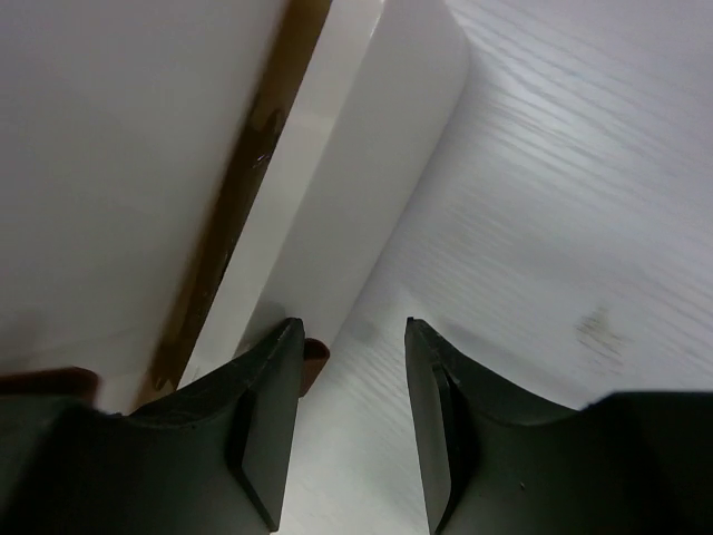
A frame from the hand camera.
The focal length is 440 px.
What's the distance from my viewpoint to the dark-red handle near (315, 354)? Roughly 16.1 cm.
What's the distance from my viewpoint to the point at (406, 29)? Roughly 11.3 cm.
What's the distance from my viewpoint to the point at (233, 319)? Roughly 13.0 cm.
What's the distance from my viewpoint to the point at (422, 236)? Roughly 17.6 cm.
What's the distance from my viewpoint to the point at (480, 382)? Roughly 8.8 cm.
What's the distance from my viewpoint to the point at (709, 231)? Roughly 13.4 cm.
